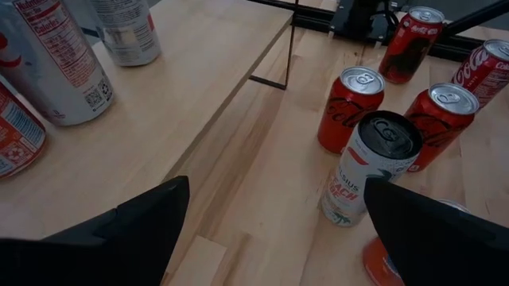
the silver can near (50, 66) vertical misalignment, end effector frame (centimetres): 5 up
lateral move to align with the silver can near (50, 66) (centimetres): 16 left
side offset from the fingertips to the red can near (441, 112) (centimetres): 20 right
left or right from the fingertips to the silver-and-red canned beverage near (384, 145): right
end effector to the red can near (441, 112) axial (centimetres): 19
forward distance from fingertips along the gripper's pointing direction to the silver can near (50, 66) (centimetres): 10
